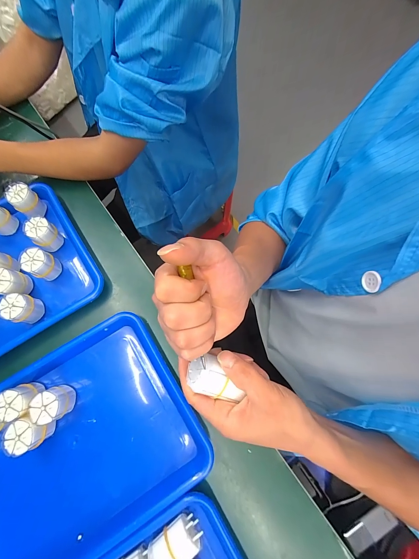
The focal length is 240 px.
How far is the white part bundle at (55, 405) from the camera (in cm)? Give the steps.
Edges: (28, 415), (76, 395)
Physical size: about 7.2 cm
Size in the image = sqrt((76 - 28)^2 + (415 - 395)^2) = 52 px
Depth = focal length * physical size / size in the image = 240 * 7.2 / 52 = 33.2 cm
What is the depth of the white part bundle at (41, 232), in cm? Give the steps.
Edges: (29, 219), (59, 249)
Physical size: about 7.1 cm
Size in the image = sqrt((59 - 29)^2 + (249 - 219)^2) = 42 px
Depth = focal length * physical size / size in the image = 240 * 7.1 / 42 = 40.6 cm
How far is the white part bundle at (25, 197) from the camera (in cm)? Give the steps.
Edges: (9, 185), (43, 217)
Physical size: about 8.0 cm
Size in the image = sqrt((43 - 9)^2 + (217 - 185)^2) = 47 px
Depth = focal length * physical size / size in the image = 240 * 8.0 / 47 = 40.9 cm
